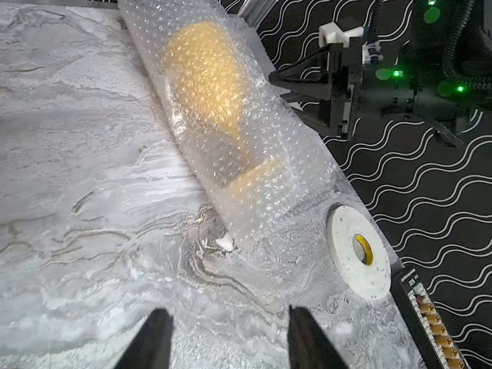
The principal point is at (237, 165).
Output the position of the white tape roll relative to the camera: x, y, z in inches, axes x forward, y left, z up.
(18.1, -7.2, -4.9)
